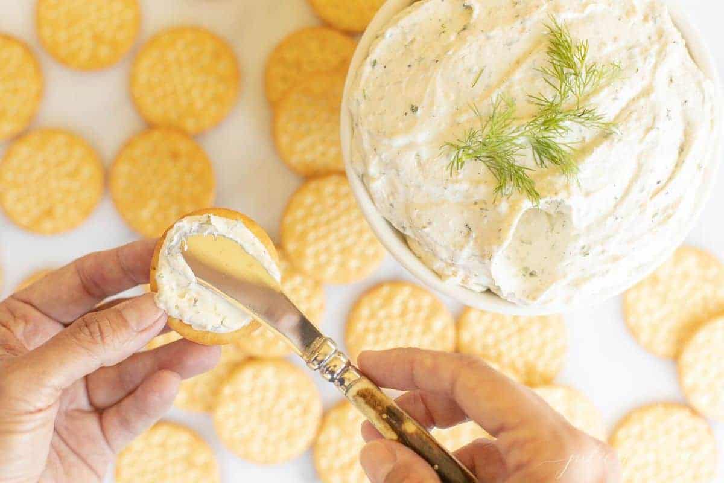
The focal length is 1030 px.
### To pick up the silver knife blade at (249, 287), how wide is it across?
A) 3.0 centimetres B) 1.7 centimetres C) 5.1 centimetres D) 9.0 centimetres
B) 1.7 centimetres

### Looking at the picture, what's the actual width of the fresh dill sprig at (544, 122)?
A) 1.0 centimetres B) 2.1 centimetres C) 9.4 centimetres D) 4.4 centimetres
D) 4.4 centimetres

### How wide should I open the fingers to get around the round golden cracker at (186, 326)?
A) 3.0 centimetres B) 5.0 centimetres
B) 5.0 centimetres

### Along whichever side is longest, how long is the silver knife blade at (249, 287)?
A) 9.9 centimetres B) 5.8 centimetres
B) 5.8 centimetres

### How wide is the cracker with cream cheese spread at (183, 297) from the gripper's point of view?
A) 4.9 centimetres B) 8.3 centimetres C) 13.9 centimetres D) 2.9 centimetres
A) 4.9 centimetres

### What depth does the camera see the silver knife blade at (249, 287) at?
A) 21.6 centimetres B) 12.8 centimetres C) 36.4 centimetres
C) 36.4 centimetres

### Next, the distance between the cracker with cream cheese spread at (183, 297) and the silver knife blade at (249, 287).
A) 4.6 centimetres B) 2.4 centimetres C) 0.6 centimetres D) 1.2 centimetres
B) 2.4 centimetres

